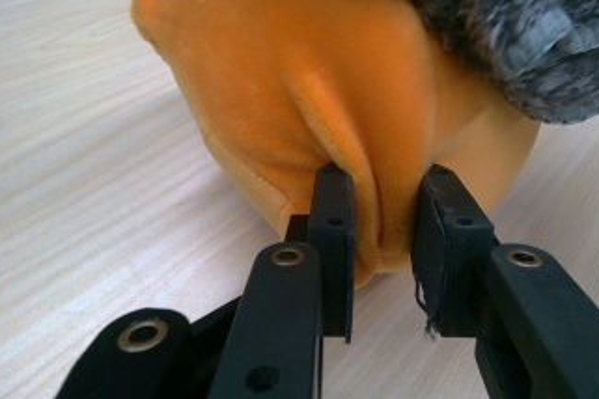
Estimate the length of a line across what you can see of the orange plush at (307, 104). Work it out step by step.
True size ≈ 6.9 cm
Endpoints: (234, 182), (406, 2)
Size in pixels = √((406 - 234)² + (182 - 2)²) = 249 px
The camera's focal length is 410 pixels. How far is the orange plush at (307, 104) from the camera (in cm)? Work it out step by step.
Distance from the camera = focal length · true size / size in pixels = 410 · 6.9 / 249 = 11.4 cm
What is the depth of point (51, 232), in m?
0.15
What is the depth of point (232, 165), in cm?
12.0
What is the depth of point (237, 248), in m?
0.16
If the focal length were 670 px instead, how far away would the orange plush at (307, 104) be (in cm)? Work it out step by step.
Distance from the camera = focal length · true size / size in pixels = 670 · 6.9 / 249 = 18.6 cm
